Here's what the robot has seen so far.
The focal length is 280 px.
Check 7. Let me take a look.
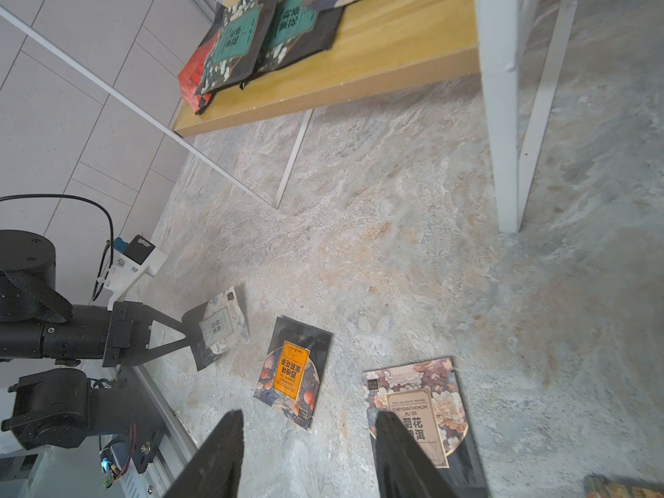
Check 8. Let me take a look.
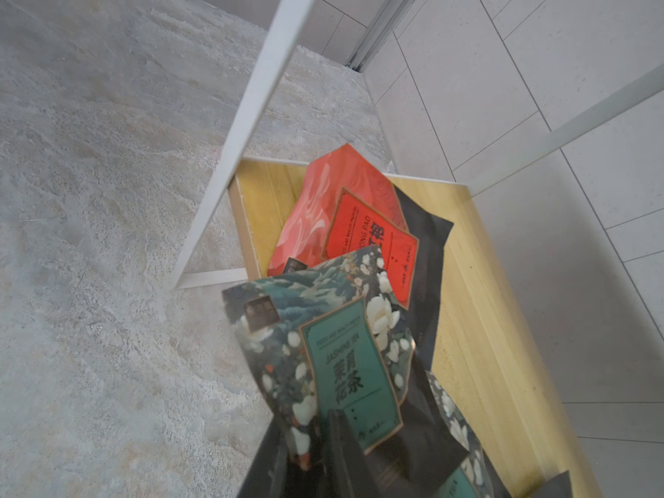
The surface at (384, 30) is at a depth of 58 centimetres.
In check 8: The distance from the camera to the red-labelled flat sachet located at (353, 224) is 13 centimetres.
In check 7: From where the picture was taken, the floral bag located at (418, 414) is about 22 centimetres away.
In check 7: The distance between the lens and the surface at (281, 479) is 26 centimetres.
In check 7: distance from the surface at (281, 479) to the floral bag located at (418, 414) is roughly 16 centimetres
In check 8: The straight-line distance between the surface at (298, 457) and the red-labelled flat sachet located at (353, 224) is 9 centimetres.
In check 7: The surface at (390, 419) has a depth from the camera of 8 centimetres.
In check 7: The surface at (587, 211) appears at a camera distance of 22 centimetres.
